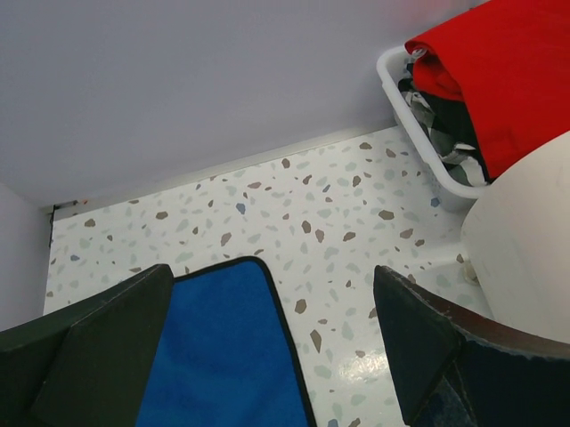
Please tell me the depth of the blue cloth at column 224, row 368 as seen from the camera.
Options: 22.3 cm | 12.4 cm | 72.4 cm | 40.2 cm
40.2 cm

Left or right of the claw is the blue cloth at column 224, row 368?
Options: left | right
left

